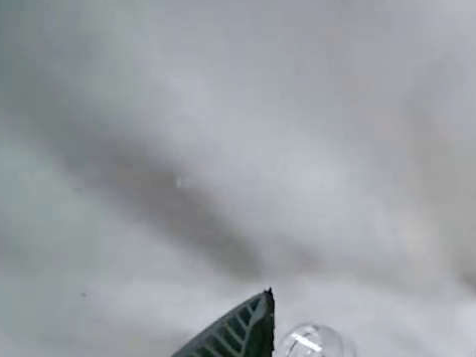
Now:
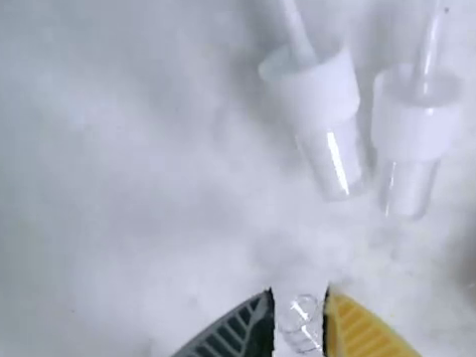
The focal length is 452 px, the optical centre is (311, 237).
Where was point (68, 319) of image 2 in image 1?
[79, 301]
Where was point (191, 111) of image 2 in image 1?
[409, 34]
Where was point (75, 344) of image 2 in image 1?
[83, 326]
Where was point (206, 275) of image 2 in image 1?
[304, 276]
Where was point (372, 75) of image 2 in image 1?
out of view
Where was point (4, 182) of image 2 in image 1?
out of view
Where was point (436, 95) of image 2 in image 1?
out of view
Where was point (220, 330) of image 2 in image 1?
on the gripper
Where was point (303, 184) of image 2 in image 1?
out of view
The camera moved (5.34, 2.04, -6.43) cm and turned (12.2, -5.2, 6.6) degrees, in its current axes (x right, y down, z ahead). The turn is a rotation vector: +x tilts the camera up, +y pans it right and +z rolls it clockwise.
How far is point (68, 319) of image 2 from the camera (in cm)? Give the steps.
Match in image 1: (79, 301)
Lens distortion: small
With the camera's turn undone = (79, 301) rotated by (-12.2, 5.2, -6.6) degrees = (131, 424)
Disparity in y = 424 - 319 = 105 px
Pixels from centre = 424 - 237 = 187 px
Depth = (focal length * move down - pixels from centre * move ahead) / disparity = (452 * 2.04 - 187 * (-6.43)) / 105 = (922.08 - (-1202.41)) / 105 = 2124.49 / 105 = 20.2 cm
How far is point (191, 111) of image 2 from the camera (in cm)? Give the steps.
Match in image 1: (409, 34)
Lens distortion: small
With the camera's turn undone = (409, 34) rotated by (-12.2, 5.2, -6.6) degrees = (427, 127)
Disparity in x = 427 - 191 = 236 px
Pixels from centre = 427 - 311 = 116 px
Depth = (focal length * move right - pixels from centre * move ahead) / disparity = (452 * 5.34 - 116 * (-6.43)) / 236 = (2413.68 - (-745.88)) / 236 = 3159.56 / 236 = 13.4 cm
